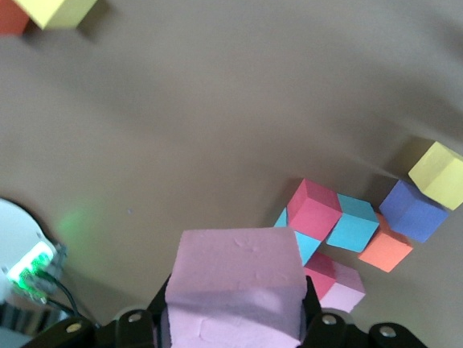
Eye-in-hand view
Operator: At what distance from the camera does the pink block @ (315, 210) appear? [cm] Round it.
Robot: Approx. 45 centimetres
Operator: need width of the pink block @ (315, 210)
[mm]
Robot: Approx. 77 millimetres
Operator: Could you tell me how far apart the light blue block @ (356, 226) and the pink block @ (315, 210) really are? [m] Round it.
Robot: Approx. 0.07 metres
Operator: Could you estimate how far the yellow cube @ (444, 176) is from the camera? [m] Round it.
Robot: Approx. 0.42 metres
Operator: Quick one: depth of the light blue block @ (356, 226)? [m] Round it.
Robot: Approx. 0.46 metres
